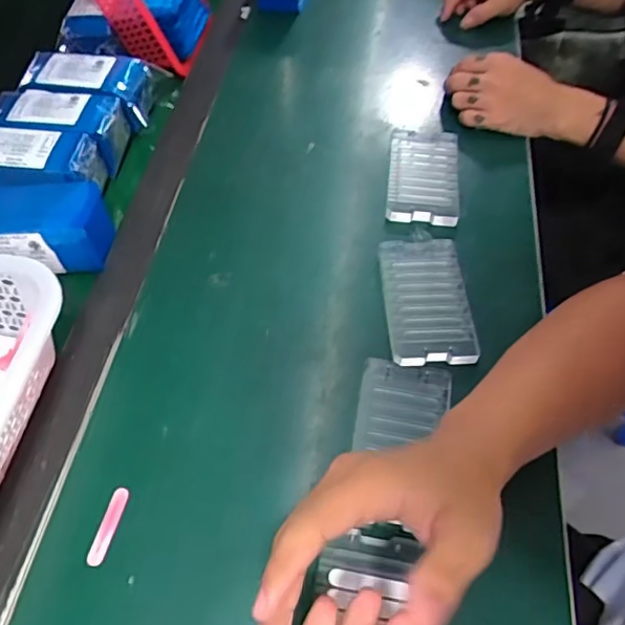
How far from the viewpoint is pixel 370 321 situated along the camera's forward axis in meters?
0.494

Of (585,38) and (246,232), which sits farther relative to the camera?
(585,38)

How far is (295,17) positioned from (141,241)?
42.5 centimetres

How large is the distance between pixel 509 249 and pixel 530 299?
2.28 inches

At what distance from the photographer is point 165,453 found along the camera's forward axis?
429 mm

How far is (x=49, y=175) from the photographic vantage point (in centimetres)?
52.4

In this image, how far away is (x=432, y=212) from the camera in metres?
0.557

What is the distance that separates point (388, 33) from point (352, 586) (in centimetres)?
68.3

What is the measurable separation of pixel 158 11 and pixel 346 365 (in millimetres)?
473

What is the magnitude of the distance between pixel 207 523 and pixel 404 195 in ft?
1.141

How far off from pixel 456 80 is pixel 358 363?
36.1cm

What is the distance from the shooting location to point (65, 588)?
37.5cm

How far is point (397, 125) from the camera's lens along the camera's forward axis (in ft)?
2.150

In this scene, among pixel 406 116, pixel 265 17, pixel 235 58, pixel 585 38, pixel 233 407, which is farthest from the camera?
pixel 585 38

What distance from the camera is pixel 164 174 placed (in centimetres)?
59.1

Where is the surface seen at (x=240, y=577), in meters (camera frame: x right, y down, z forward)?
(-0.047, 0.174, 0.385)

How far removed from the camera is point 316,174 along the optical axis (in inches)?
23.85

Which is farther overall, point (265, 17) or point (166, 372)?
point (265, 17)

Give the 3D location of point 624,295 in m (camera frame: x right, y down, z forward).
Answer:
(0.225, -0.012, 0.425)

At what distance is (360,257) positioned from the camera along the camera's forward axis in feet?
1.736

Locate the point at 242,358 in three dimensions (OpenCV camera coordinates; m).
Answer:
(-0.056, 0.037, 0.474)

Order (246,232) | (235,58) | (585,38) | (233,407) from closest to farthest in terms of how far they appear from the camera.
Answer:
(233,407) → (246,232) → (235,58) → (585,38)
